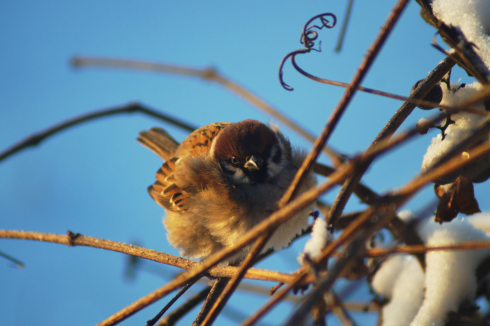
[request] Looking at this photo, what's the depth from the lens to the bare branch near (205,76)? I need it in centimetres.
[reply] approximately 22.7cm
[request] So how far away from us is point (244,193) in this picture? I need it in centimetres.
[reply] approximately 24.5cm
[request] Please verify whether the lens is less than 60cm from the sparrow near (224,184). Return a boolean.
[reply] true
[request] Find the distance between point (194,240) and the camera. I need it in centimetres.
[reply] approximately 25.4cm
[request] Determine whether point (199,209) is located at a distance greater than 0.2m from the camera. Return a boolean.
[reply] true
